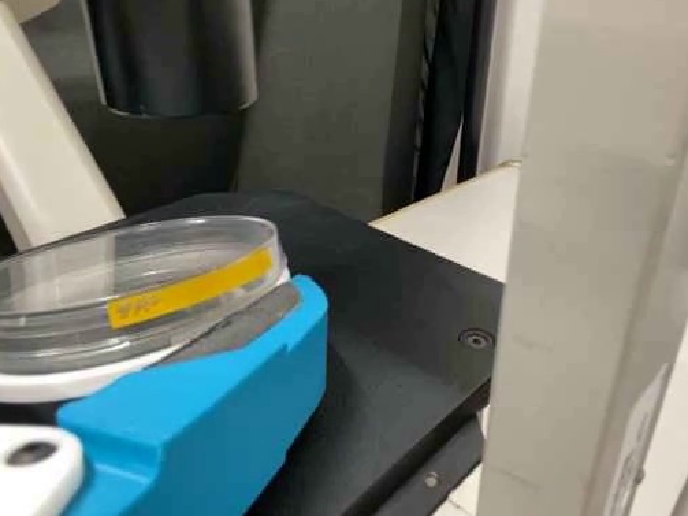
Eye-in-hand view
Camera distance of the surface at (66, 184) (metres)? Answer in JSON. Answer: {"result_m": 0.307}
Estimate the distance between the camera and the surface at (66, 192). [metres] Answer in JSON. Answer: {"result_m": 0.306}
The surface at (599, 17) is how far from the camera (metres)? Answer in JSON. Answer: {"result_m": 0.081}
